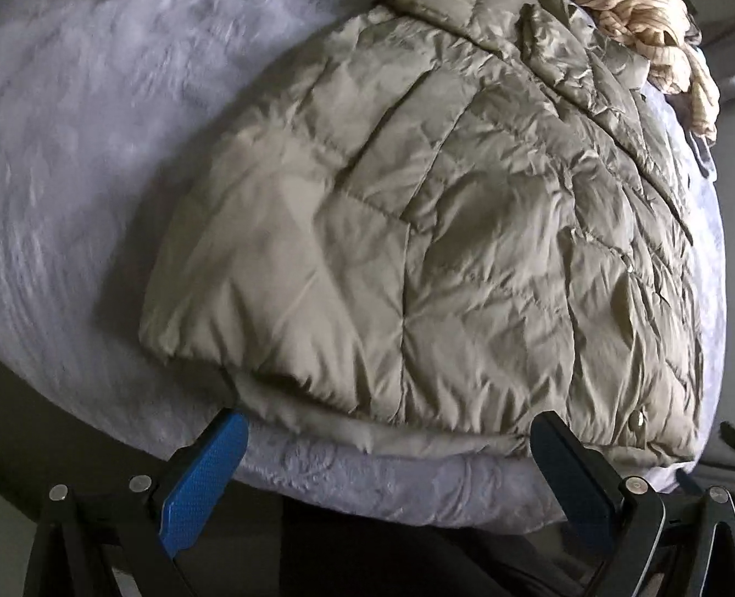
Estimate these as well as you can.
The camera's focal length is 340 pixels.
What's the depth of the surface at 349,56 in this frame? 17.8 cm
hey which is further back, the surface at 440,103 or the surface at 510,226 the surface at 440,103
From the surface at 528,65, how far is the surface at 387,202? 24.0 cm
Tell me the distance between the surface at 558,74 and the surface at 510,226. 23.3 cm
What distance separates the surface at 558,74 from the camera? 24.4 cm
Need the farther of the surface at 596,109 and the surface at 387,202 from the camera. the surface at 596,109
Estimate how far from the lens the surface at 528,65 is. 24.2 cm
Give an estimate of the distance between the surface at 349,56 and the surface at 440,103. 6.7 cm
